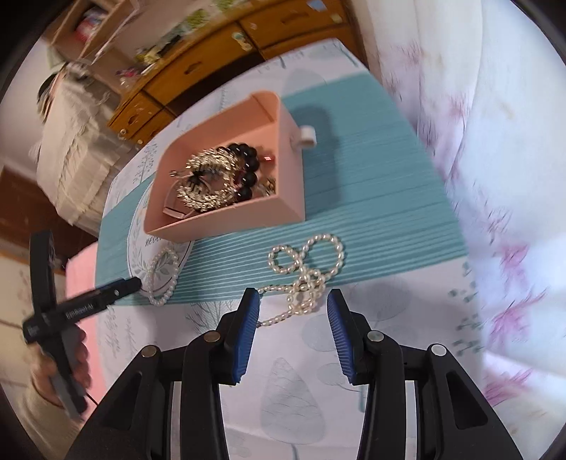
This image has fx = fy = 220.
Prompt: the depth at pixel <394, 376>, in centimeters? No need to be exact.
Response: 5 centimeters

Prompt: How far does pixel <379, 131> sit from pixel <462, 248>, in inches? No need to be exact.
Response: 5 inches

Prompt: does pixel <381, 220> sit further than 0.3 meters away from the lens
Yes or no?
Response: no

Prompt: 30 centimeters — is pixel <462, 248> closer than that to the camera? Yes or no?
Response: yes

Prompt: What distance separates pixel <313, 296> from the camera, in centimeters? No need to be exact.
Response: 16 centimeters

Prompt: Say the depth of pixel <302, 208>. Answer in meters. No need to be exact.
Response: 0.18 meters

